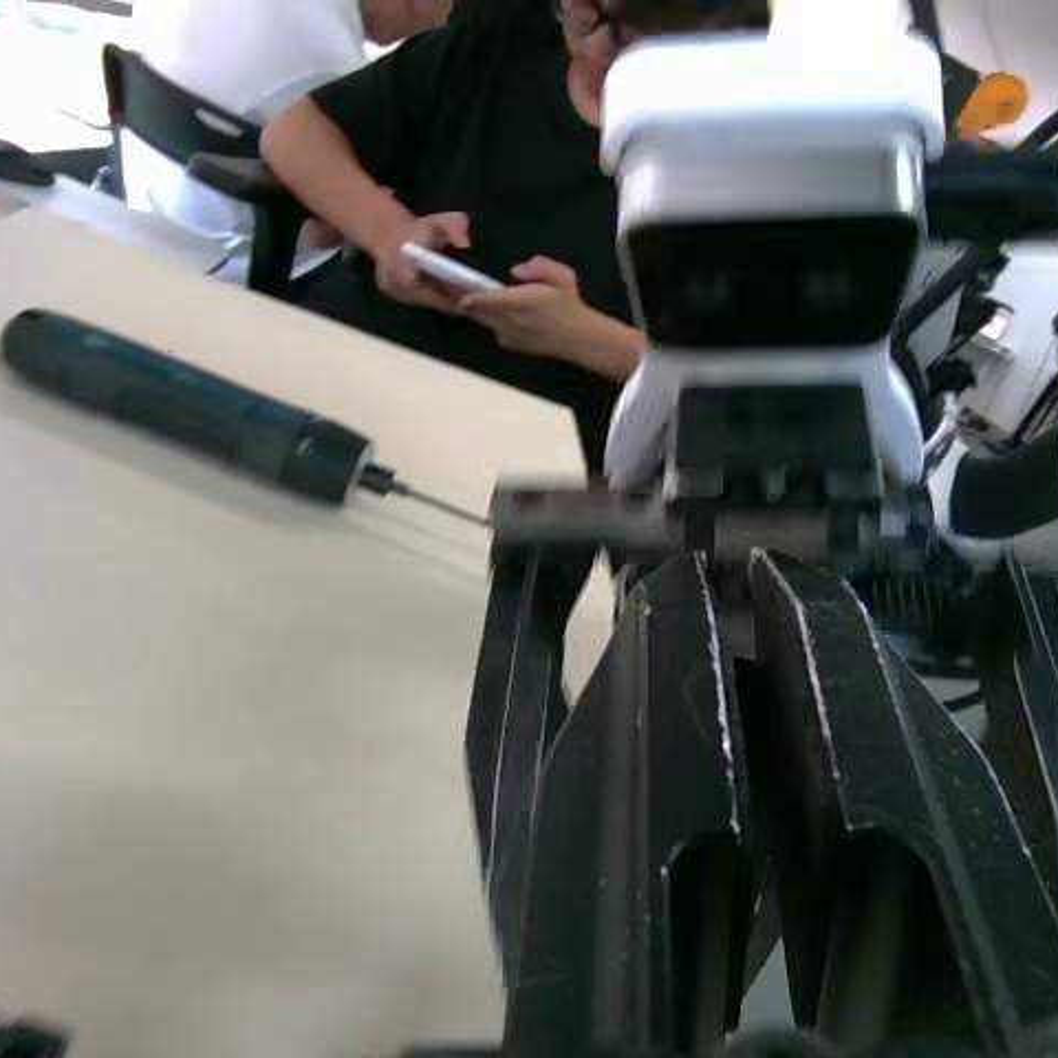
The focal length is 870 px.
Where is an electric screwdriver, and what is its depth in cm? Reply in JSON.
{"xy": [177, 408], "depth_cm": 42.1}
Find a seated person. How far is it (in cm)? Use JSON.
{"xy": [486, 245], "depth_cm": 90.8}
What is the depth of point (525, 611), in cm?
13.2
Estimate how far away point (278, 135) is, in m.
0.91
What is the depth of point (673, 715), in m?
0.06
